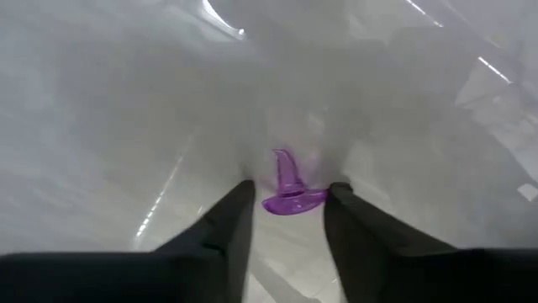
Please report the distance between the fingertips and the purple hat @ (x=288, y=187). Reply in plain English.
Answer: Looks like 0.4 in.
